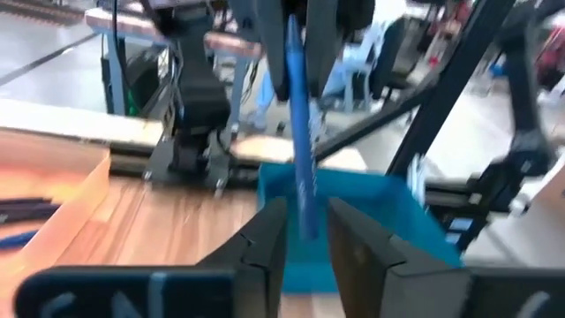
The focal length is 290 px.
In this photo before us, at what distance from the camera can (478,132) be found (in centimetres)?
334.4

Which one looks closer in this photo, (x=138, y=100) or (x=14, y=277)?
(x=14, y=277)

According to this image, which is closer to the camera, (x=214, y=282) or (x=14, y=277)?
(x=214, y=282)

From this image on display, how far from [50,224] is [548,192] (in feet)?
10.608

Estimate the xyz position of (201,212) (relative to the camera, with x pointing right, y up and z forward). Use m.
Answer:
(-0.123, -0.075, 0.424)

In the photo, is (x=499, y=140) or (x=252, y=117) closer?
(x=252, y=117)

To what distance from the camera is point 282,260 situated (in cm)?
7.5

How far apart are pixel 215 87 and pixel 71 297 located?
1.284ft

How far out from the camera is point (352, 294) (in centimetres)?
7.6

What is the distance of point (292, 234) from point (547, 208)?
2.922 metres

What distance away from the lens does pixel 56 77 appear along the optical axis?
245.4 centimetres

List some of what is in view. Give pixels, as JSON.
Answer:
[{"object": "blue pen", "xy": [298, 140]}]

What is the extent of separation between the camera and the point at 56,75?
2.473 m

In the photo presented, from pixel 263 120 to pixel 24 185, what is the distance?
6.792 ft

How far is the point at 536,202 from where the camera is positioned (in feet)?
7.878

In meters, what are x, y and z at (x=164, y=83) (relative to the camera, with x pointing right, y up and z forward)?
(-0.947, 0.617, 2.251)

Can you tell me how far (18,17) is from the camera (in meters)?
3.414

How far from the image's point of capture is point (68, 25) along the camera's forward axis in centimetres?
357.3
